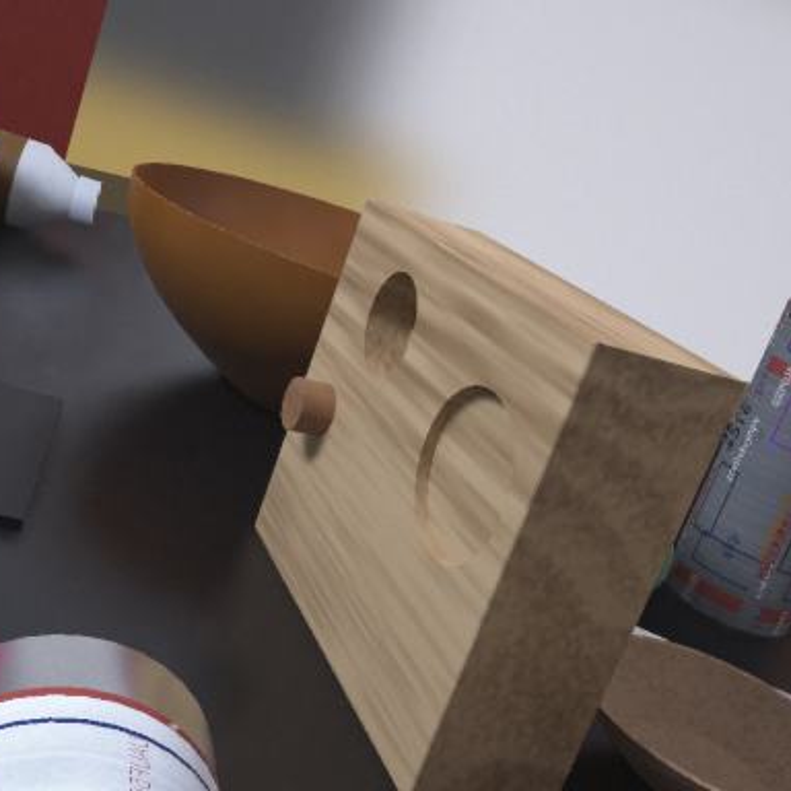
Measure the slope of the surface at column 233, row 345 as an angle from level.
44°

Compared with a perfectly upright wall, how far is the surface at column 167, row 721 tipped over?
63°

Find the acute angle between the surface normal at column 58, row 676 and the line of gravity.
10°

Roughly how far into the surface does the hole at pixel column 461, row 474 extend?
0.4cm

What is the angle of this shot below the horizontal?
14°

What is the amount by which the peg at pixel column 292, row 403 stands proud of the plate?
1.1cm

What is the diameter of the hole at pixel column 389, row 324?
3.1cm

